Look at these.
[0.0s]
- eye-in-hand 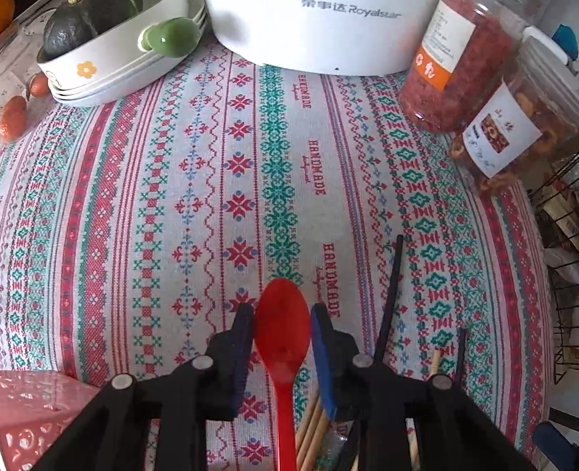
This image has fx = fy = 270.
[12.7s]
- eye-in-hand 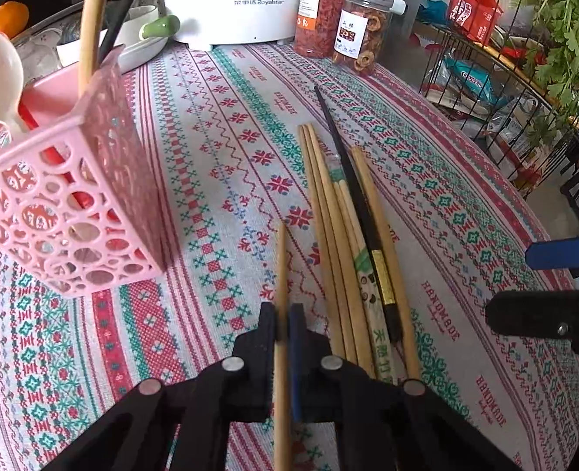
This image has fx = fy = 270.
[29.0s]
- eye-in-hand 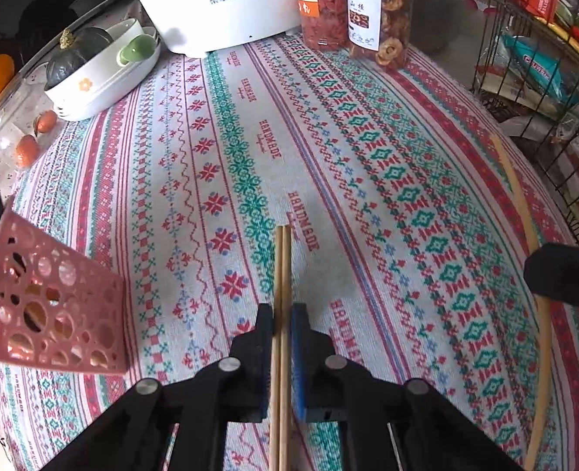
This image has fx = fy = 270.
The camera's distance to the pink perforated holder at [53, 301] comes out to 9.1 cm.
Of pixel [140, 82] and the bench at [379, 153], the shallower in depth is the bench at [379, 153].
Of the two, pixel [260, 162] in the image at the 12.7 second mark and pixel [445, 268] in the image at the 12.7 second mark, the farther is pixel [260, 162] in the image at the 12.7 second mark.
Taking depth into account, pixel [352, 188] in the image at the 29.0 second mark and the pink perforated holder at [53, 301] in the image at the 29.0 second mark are 17.9 cm apart.
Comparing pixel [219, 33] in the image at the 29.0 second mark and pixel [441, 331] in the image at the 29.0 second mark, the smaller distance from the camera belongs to pixel [441, 331] in the image at the 29.0 second mark.
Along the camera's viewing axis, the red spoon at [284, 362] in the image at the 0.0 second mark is 11.6 cm out.
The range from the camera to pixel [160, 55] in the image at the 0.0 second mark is 15.4 cm.
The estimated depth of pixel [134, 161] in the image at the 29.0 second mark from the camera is 19.6 cm.
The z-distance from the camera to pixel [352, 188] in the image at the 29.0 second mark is 15.8 cm.
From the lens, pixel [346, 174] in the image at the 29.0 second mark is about 16.3 cm away.
